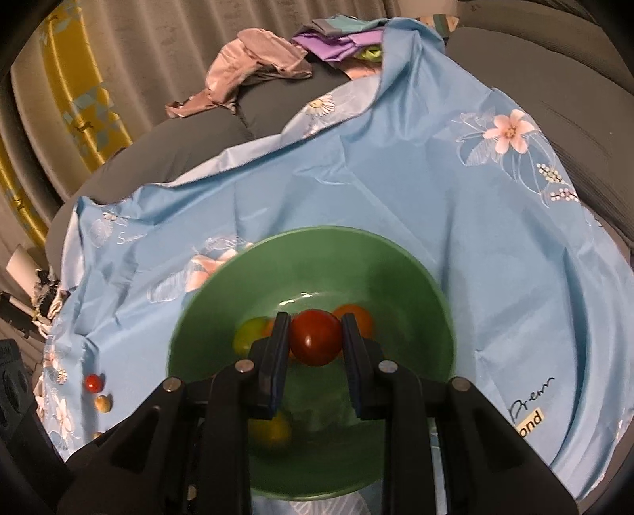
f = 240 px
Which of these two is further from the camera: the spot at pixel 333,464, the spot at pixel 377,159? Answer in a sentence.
The more distant is the spot at pixel 377,159.
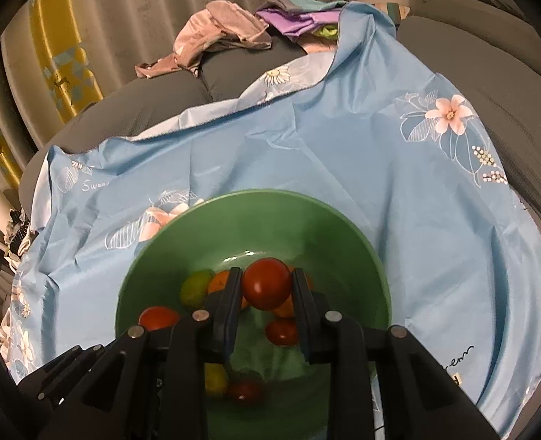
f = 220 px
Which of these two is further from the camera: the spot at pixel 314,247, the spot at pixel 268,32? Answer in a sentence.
The more distant is the spot at pixel 268,32.
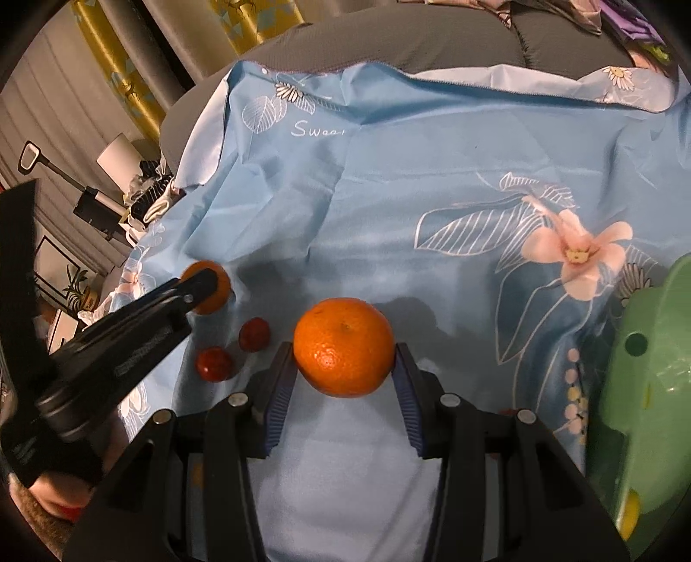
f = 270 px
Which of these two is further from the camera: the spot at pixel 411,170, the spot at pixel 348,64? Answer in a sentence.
The more distant is the spot at pixel 348,64.
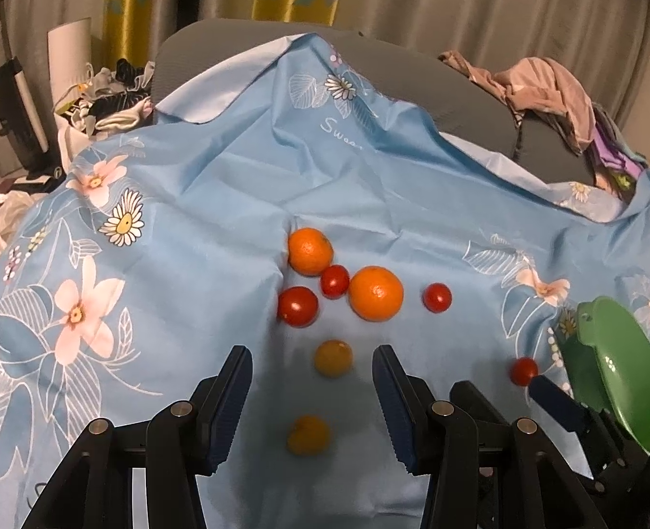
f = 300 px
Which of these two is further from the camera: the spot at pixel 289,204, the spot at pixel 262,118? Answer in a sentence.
The more distant is the spot at pixel 262,118.
